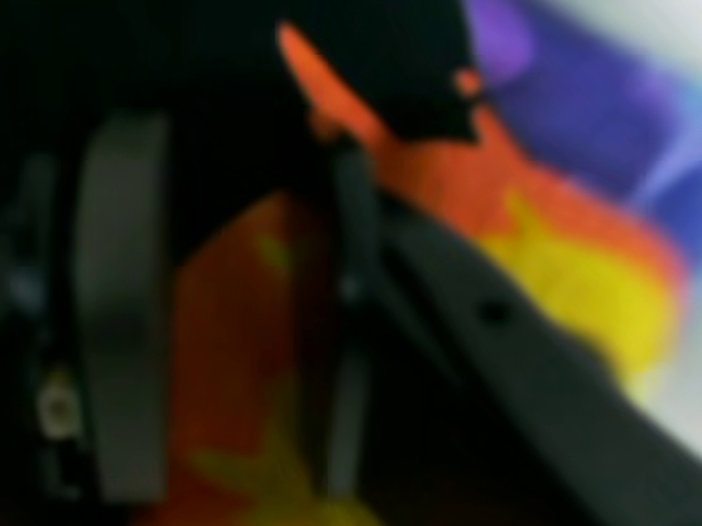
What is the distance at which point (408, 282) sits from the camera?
0.299ft

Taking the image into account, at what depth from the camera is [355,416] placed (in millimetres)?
97

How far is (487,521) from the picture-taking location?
0.253 feet

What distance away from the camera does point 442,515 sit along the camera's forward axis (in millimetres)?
86

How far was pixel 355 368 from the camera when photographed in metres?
0.093
